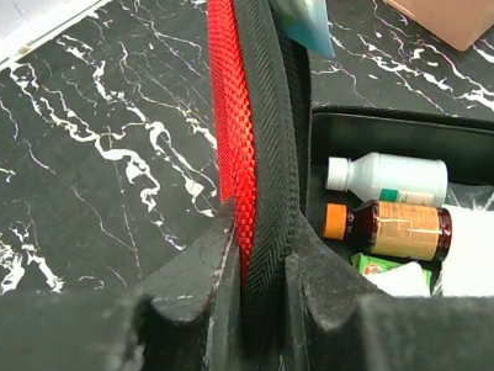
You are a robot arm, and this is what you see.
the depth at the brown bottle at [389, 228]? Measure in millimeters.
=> approx. 381 mm
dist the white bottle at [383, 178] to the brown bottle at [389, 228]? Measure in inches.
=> approx. 1.9 in
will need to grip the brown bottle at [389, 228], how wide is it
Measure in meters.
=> approx. 0.041 m
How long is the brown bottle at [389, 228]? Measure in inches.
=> approx. 3.9 in
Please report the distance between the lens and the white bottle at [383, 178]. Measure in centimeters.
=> approx. 41.1 cm
